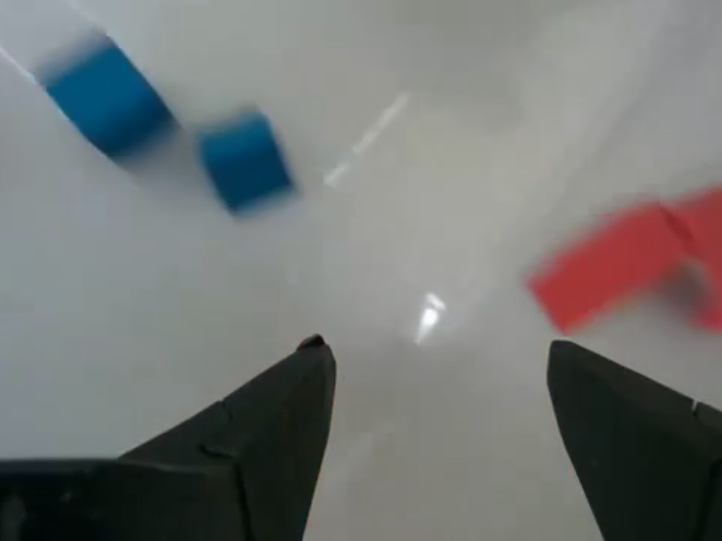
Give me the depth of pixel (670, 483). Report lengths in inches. That's 2.5 inches.
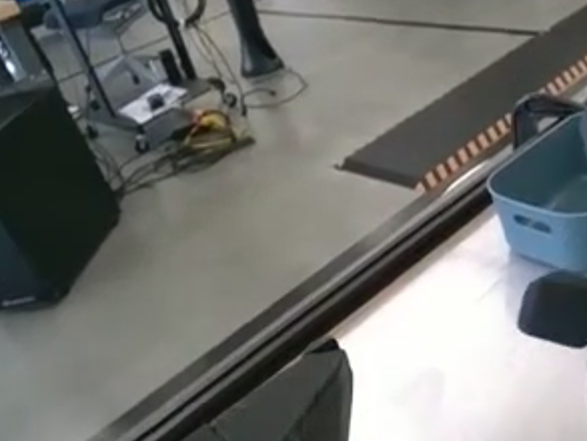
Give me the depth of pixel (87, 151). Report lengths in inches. That's 111.6 inches.
